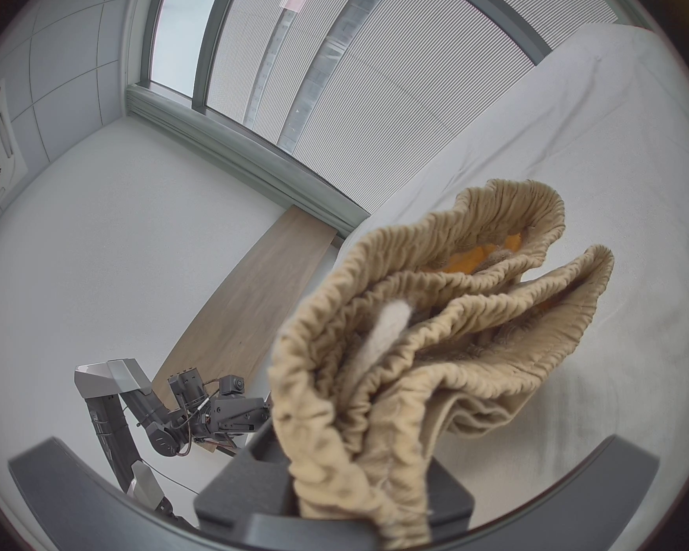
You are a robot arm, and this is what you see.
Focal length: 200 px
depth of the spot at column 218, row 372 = 0.755 m
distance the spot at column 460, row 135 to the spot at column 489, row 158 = 0.438 m
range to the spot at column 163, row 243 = 0.886 m
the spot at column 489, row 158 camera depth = 0.419 m
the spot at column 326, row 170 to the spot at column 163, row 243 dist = 1.090 m
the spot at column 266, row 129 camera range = 1.148 m
